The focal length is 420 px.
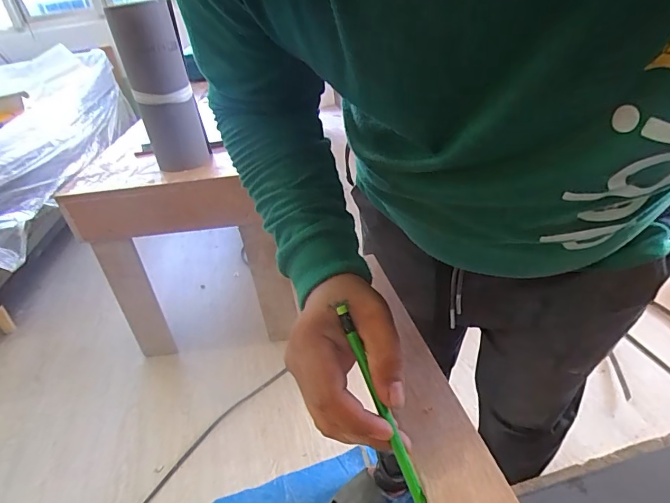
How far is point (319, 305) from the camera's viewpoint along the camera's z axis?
29.1 centimetres

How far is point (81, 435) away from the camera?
128.2 cm

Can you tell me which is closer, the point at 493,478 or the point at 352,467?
the point at 493,478

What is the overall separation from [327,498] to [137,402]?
707mm

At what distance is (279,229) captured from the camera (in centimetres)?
36.8

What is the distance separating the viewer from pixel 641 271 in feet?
1.51

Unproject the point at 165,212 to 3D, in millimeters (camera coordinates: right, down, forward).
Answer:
(-486, -112, 1199)

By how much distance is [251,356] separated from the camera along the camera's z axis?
144.6 cm

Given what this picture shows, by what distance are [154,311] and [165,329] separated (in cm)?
11.9

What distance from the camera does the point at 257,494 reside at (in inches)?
40.99

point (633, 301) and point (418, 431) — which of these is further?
point (633, 301)

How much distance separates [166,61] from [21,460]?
121.4cm

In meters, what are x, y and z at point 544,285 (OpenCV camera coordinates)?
(0.244, 0.040, 0.495)

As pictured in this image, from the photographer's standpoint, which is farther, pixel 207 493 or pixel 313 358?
pixel 207 493

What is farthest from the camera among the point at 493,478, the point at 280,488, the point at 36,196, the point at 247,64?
the point at 36,196

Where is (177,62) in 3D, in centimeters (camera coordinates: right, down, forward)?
(-42.6, -50.9, 114.6)

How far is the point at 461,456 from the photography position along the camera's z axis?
277mm

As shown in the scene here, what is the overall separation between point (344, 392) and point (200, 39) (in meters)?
0.29

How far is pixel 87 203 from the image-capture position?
1169 mm

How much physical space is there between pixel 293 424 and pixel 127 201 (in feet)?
2.61

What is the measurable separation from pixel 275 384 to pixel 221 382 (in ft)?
0.62

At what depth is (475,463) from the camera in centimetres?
27.1

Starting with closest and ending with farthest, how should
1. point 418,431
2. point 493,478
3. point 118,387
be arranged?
1. point 493,478
2. point 418,431
3. point 118,387
